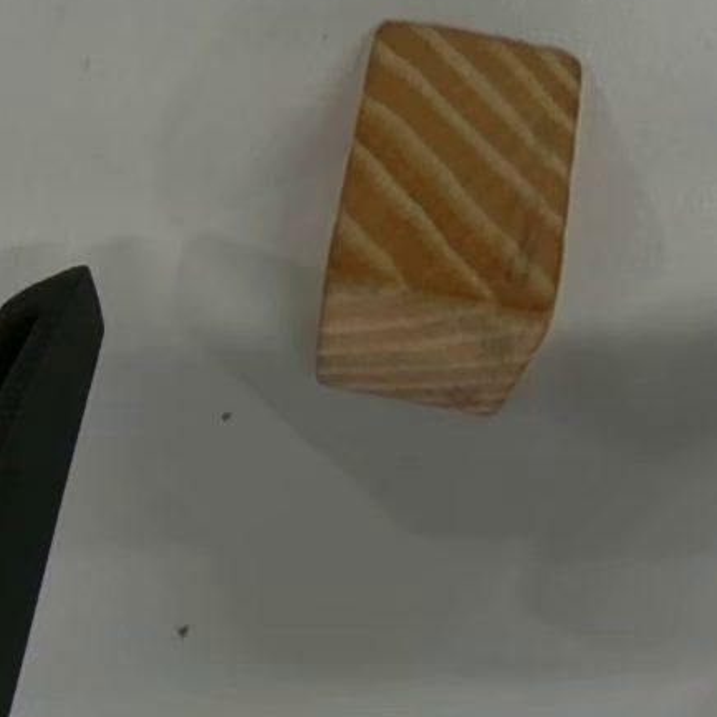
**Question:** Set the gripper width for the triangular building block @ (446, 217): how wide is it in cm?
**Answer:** 2.6

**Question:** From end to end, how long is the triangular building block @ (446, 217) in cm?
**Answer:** 4.7

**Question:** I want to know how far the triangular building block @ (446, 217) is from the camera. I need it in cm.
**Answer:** 11.9

